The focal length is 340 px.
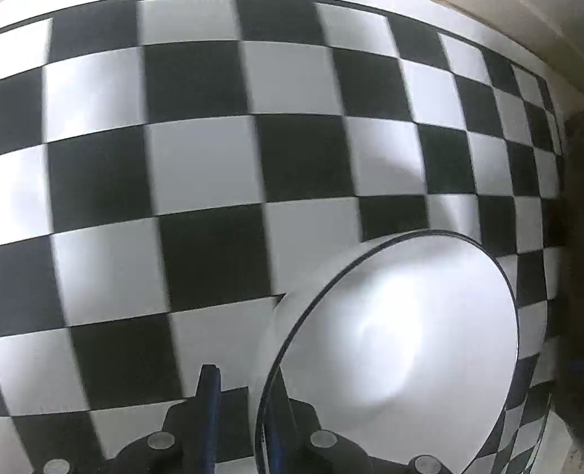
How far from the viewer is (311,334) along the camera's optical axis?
0.142 meters

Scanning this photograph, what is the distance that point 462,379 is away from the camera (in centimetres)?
14.0

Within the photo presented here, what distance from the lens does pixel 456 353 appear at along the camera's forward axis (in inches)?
5.58

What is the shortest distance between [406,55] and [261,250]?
140mm

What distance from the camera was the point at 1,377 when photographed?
0.101m

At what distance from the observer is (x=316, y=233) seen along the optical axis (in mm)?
151

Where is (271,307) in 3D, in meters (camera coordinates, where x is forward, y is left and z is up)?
(0.144, 0.008, -0.030)

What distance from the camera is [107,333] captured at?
0.120 meters

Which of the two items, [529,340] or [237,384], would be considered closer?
[237,384]

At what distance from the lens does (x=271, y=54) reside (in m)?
0.143

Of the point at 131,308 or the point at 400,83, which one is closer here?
the point at 131,308

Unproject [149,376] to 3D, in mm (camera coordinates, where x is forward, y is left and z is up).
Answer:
(126, 59, -58)

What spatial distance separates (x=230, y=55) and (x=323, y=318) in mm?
123

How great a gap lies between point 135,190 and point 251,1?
0.361ft

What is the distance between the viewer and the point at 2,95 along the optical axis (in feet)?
0.335

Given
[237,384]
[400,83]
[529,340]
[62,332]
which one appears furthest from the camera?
[529,340]

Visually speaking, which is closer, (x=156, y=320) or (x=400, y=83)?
(x=156, y=320)

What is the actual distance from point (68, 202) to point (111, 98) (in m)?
0.047

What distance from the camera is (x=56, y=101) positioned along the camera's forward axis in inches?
4.40

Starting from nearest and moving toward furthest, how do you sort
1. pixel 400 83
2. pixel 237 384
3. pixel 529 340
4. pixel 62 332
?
pixel 62 332, pixel 237 384, pixel 400 83, pixel 529 340

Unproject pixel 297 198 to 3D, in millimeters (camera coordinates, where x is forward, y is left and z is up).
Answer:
(147, -3, 17)

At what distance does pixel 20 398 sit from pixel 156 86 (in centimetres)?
15.3

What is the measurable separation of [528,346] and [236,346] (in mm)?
228
